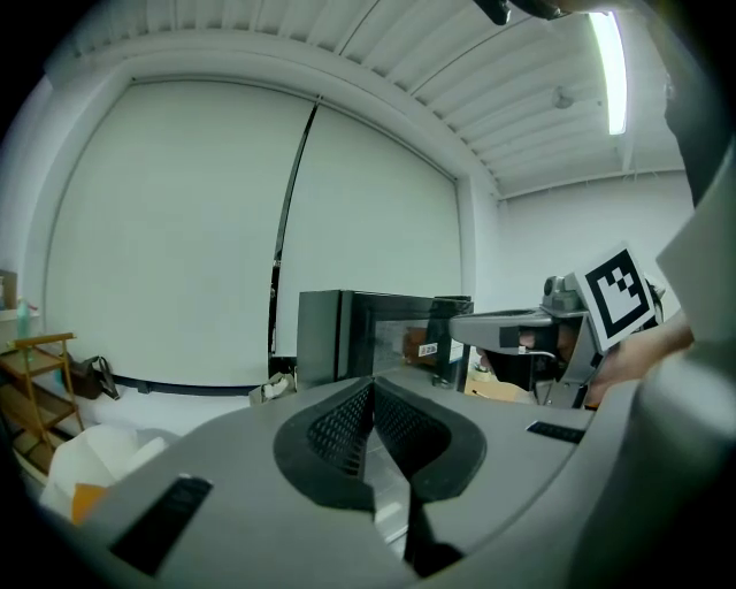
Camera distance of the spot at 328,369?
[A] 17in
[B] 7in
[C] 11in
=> C
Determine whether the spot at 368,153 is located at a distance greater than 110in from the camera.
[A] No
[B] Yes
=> A
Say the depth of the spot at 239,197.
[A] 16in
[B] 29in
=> B
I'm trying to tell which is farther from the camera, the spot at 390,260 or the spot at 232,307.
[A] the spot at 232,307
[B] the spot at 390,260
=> B
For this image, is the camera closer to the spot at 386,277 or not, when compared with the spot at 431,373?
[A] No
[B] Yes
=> A
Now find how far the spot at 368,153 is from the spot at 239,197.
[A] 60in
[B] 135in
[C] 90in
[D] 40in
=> D
